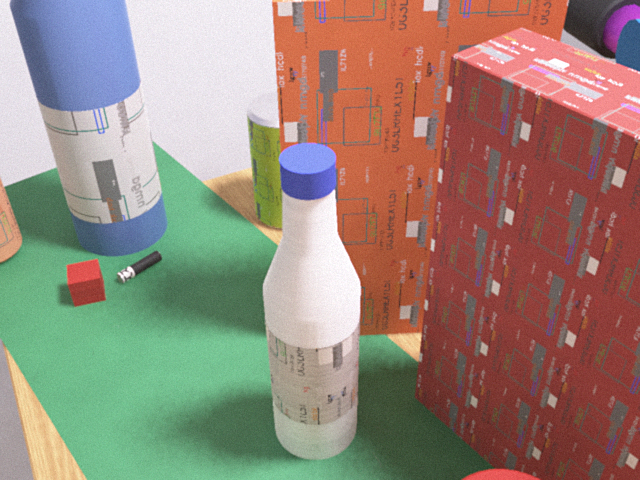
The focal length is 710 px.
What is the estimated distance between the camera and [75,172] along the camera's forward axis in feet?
2.04

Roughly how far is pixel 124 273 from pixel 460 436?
1.072ft

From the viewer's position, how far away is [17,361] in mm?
577

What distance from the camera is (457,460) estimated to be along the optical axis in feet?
1.64

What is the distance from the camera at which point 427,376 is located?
1.689ft

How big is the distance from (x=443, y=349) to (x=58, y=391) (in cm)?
29.8

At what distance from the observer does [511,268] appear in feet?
1.30

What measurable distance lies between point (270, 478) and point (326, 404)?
74 mm

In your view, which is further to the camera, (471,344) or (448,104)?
(471,344)

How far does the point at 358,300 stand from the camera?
43.3cm

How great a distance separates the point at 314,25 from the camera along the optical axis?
1.388 feet

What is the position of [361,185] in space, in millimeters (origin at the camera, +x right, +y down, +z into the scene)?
(29, -38, 497)

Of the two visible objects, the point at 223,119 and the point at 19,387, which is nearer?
the point at 19,387

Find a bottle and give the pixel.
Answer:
(312,312)

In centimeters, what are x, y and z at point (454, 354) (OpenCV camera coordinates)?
(9.0, 7.7, 47.6)

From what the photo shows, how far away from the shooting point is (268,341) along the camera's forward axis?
1.491 ft

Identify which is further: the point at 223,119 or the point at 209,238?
the point at 223,119

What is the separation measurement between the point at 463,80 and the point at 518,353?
165 mm
